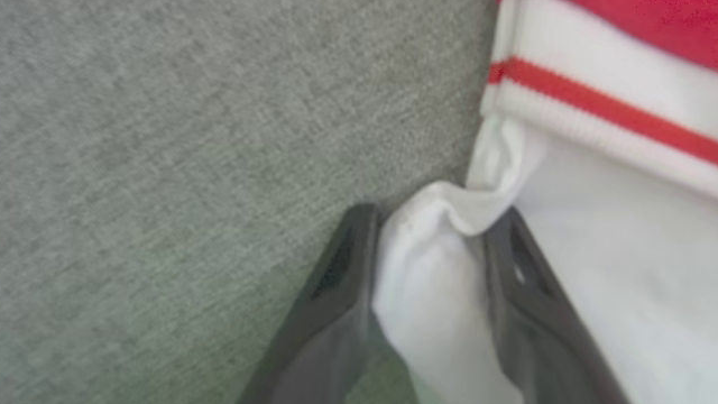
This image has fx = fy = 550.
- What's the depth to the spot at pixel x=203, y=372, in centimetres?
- 10.1 centimetres
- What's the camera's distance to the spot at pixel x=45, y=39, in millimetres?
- 92 millimetres
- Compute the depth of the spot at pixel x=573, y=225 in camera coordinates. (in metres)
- 0.098 metres
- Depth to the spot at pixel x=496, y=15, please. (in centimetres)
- 9.0 centimetres
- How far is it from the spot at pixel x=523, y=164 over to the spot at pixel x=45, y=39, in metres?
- 0.082 metres
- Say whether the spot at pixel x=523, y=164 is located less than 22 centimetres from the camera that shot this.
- yes
